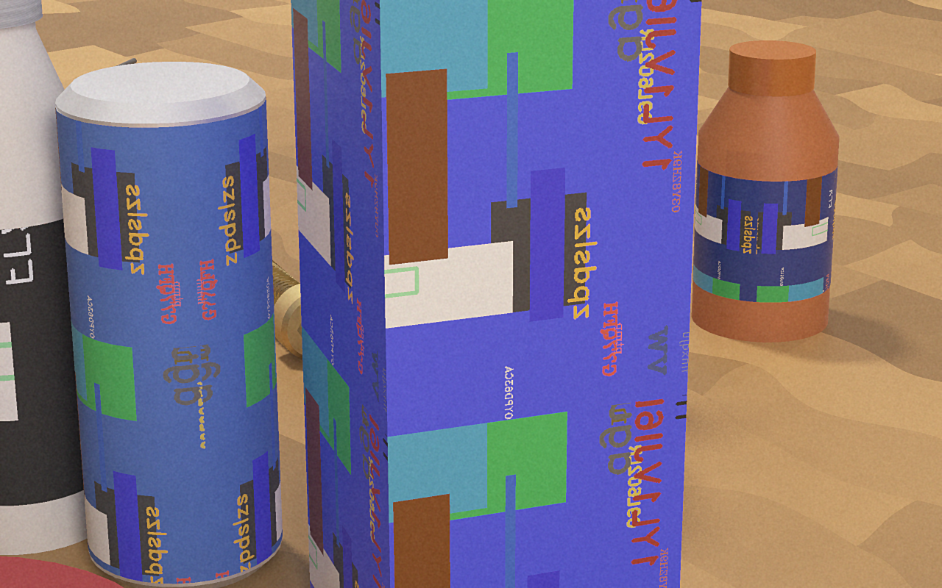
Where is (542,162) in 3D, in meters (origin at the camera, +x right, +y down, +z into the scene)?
(0.015, -0.028, 0.423)

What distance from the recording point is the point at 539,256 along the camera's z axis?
1.412ft

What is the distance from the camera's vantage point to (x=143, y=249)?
0.494 m

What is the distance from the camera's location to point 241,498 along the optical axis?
0.525m

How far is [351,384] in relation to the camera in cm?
45.7

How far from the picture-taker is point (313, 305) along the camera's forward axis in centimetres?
48.3

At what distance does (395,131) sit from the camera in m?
0.410

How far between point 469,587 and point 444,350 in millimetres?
59

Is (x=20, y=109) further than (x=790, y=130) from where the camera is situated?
No

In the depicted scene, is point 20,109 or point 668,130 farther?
point 20,109

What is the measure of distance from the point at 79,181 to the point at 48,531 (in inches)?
4.37

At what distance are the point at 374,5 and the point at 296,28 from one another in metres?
0.066

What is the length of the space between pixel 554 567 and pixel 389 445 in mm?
53

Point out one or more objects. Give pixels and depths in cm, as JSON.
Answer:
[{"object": "can", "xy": [172, 320], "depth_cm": 50.1}]

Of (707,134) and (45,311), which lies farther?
(707,134)

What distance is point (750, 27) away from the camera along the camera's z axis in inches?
47.31

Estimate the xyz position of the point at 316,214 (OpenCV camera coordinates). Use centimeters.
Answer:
(-3.7, -1.9, 47.0)

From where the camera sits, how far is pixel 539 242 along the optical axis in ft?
1.409
